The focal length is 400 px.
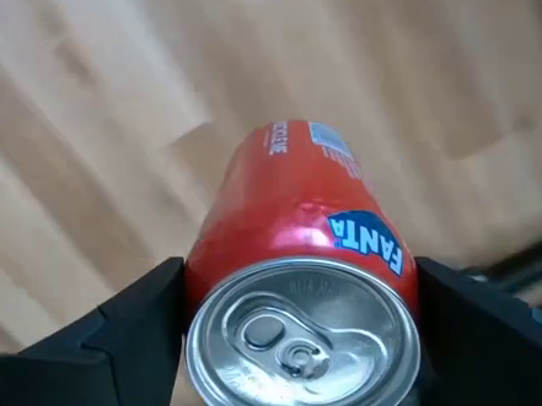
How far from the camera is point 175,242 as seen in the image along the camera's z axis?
28.6 centimetres

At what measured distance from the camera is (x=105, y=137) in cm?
26.2

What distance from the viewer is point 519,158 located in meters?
0.275

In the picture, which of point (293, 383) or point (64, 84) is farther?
point (64, 84)

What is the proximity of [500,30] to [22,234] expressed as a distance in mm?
347

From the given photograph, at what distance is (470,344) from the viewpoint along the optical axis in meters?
0.076

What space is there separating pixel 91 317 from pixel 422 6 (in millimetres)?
256

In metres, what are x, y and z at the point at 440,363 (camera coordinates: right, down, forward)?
(0.037, 0.035, 0.087)

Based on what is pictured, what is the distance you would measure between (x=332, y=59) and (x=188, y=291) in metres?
0.203

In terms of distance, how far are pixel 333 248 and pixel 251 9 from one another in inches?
8.04

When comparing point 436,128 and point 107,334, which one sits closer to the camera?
point 107,334

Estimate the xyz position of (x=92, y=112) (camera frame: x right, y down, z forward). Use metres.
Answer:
(-0.115, -0.059, 0.256)

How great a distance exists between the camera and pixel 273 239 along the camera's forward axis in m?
0.084

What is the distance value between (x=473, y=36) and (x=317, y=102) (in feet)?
0.346

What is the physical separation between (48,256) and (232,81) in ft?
0.598

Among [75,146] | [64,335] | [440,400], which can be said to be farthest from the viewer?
[75,146]

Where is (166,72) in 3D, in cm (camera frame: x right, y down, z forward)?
(-6.6, -8.2, 25.1)

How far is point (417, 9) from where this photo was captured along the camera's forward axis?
9.62 inches

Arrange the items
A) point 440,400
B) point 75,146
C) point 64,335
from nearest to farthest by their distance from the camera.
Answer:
point 64,335
point 440,400
point 75,146

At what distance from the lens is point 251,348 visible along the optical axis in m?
0.090

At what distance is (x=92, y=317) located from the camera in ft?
0.229

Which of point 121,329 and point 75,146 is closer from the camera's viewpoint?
point 121,329

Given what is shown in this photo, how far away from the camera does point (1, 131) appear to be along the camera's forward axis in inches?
10.15
